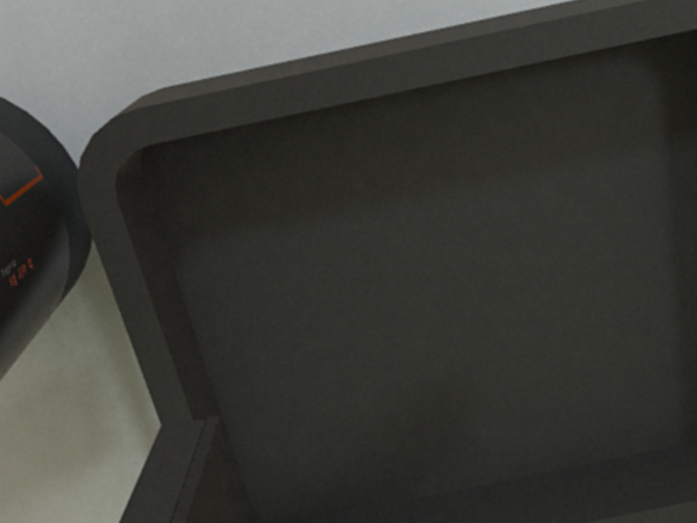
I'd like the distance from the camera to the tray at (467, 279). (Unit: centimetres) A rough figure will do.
16 centimetres
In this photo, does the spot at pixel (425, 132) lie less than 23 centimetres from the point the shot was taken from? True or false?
true
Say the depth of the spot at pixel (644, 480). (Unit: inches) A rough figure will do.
7 inches
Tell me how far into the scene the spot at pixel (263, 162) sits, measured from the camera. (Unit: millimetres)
150 millimetres
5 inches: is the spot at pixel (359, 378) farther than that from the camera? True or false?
true
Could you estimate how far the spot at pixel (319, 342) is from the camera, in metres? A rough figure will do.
0.16 metres
